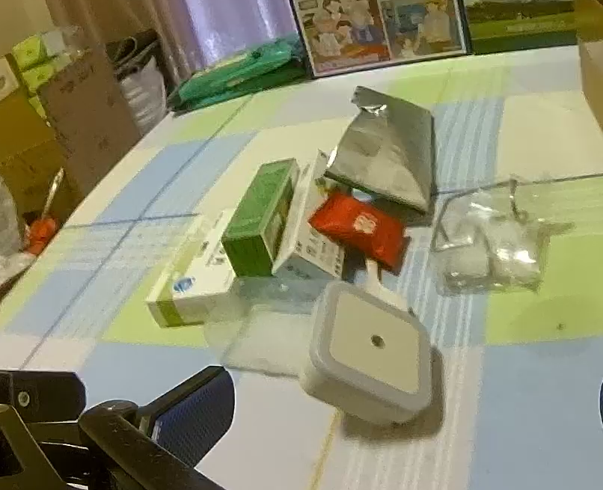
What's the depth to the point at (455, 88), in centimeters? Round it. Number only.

60

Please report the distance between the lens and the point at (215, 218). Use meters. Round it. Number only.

0.48

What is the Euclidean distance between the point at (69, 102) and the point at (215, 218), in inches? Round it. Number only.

41

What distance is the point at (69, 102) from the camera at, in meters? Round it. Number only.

1.32

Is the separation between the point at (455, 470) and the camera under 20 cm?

No

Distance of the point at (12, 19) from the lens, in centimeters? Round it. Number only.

184

